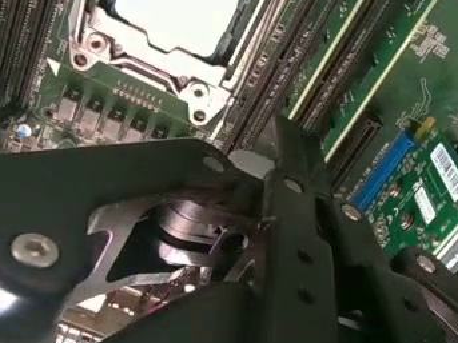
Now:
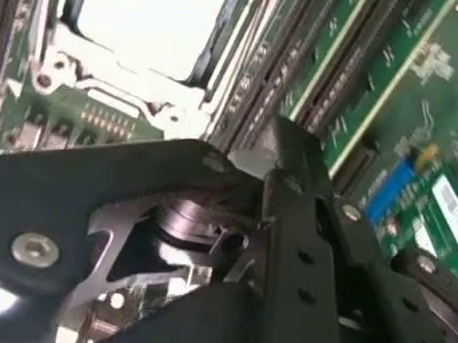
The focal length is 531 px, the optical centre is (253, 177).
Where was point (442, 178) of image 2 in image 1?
[439, 145]
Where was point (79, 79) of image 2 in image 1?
[113, 58]
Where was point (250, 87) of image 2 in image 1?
[266, 65]
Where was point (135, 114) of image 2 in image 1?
[163, 89]
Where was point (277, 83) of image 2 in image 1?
[290, 61]
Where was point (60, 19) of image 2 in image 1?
[98, 3]
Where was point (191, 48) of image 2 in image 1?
[214, 30]
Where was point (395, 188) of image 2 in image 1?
[397, 157]
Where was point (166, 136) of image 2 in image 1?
[189, 110]
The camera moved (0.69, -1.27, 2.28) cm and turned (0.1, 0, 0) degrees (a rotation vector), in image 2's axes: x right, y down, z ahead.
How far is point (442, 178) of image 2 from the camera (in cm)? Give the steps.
In image 1: (439, 145)
Lens distortion: small
Corrected for the turn = (439, 145) rotated by (-0.1, 0, 0) degrees = (439, 146)
Shift in y = 146 - 178 = -32 px
Pixels from centre = 146 - 177 = -31 px
Depth = (focal length · move down - pixels from centre · move ahead) / shift = (531 · (-1.27) - (-31) · 2.28) / (-32) = (-674.37 - (-70.68)) / (-32) = -603.69 / (-32) = 18.9 cm
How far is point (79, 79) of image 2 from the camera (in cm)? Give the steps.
In image 1: (113, 58)
Lens distortion: small
Corrected for the turn = (113, 58) rotated by (-0.1, 0, 0) degrees = (113, 59)
Shift in x = 113 - 79 = 34 px
Pixels from centre = 113 - 253 = -140 px
Depth = (focal length · move right - pixels from centre · move ahead) / shift = (531 · 0.69 - (-140) · 2.28) / 34 = (366.39 - (-319.2)) / 34 = 685.59 / 34 = 20.2 cm
